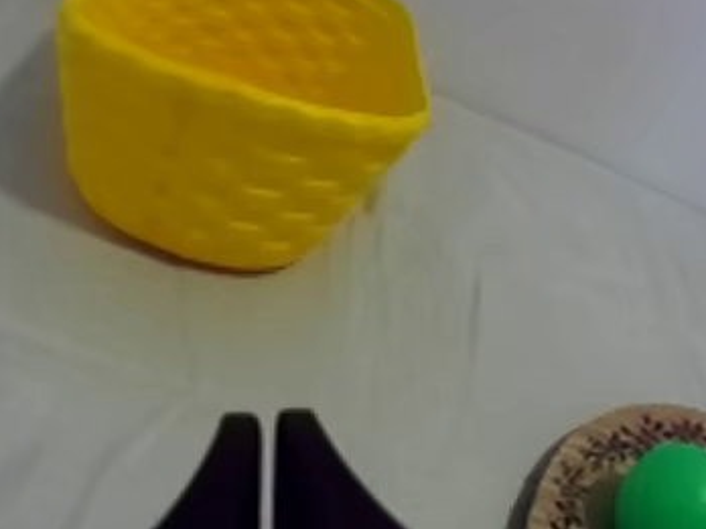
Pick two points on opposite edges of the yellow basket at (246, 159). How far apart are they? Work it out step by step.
Real size ≈ 17.7 cm
Edge pixels: (57, 23), (387, 169)
Size in the image = √((387 - 57)² + (169 - 23)²) = 361 px
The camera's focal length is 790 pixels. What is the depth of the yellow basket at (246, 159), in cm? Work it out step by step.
Distance = focal length × real size / size in the image = 790 × 17.7 / 361 = 38.7 cm
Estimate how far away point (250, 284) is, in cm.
43.5
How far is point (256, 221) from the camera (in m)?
0.399
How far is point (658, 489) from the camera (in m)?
0.336
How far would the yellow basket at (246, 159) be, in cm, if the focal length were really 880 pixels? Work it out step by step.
Distance = focal length × real size / size in the image = 880 × 17.7 / 361 = 43.1 cm
